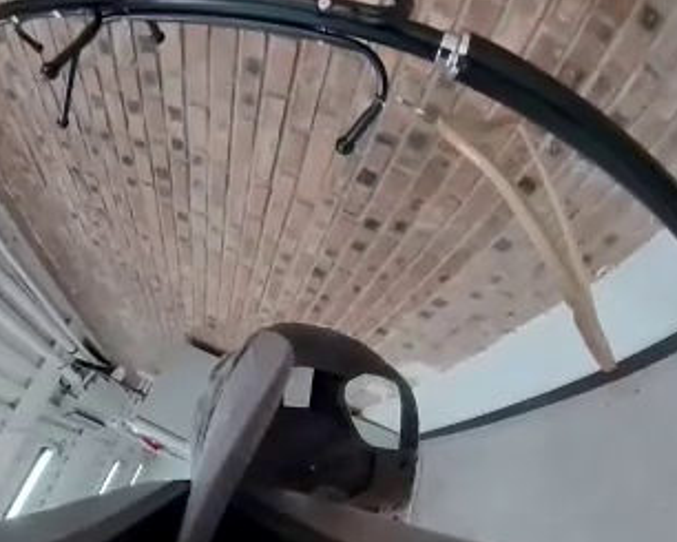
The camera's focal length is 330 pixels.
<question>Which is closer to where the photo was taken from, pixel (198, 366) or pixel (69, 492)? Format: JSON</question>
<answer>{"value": "pixel (198, 366)"}</answer>
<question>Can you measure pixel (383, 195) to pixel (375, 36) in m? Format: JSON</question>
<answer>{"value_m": 0.52}</answer>
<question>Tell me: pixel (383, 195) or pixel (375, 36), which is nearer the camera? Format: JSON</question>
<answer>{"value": "pixel (375, 36)"}</answer>
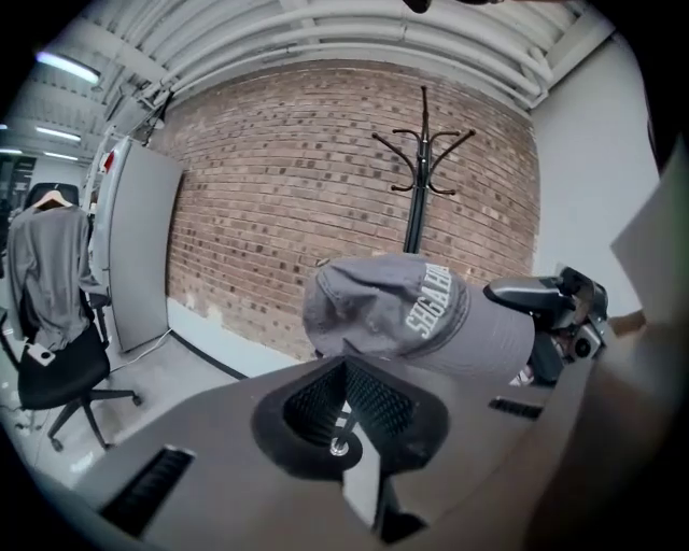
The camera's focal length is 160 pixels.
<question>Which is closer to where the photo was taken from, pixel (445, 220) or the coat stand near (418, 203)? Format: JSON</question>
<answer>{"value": "coat stand near (418, 203)"}</answer>
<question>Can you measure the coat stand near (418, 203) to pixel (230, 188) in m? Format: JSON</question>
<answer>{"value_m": 1.12}</answer>
